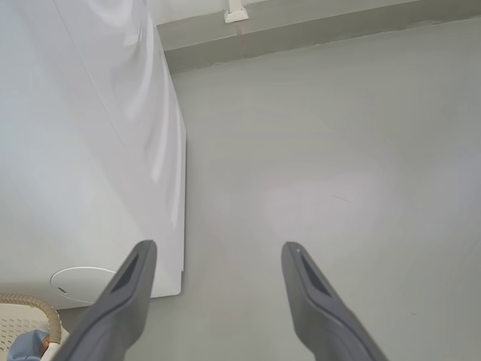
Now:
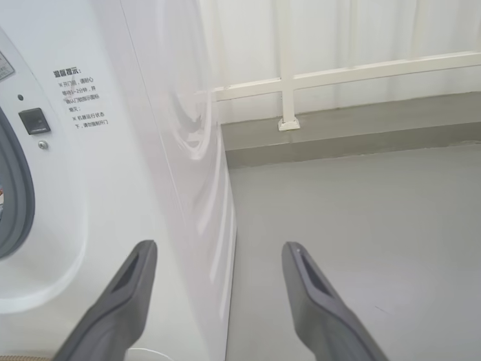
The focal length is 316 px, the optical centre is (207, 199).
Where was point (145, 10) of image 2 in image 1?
out of view
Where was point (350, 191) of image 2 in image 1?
[305, 83]
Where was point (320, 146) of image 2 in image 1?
[272, 37]
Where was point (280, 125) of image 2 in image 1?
[227, 16]
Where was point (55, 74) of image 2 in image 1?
out of view
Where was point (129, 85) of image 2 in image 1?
out of view
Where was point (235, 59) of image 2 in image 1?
out of view
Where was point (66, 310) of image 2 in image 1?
out of view
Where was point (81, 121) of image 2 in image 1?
out of view
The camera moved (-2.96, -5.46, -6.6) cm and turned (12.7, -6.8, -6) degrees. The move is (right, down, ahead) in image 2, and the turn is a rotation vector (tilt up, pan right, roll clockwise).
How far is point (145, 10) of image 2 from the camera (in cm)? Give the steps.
Match in image 1: out of view, so can't triangulate
Depth: about 26.6 cm
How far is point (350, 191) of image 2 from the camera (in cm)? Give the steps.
Match in image 1: (305, 83)
Lens distortion: small
Corrected for the turn = (305, 83) rotated by (-12.7, 6.8, 6) degrees = (350, 167)
Shift in y = 167 - 191 = -24 px
Pixels from centre = 167 - 199 = -32 px
Depth = (focal length * move down - pixels from centre * move ahead) / shift = (316 * (-5.46) - (-32) * (-6.6)) / (-24) = (-1725.36 - 211.2) / (-24) = -1936.56 / (-24) = 80.7 cm
